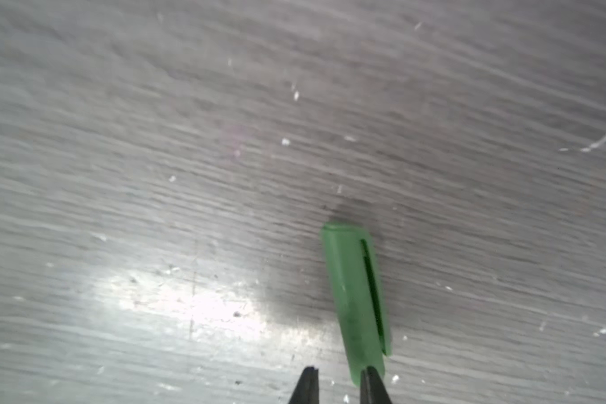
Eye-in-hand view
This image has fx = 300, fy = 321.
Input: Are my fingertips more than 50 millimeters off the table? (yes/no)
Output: No.
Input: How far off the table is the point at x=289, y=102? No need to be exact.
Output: Its height is 0 millimeters.
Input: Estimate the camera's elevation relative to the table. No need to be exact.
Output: It's 103 millimeters up.
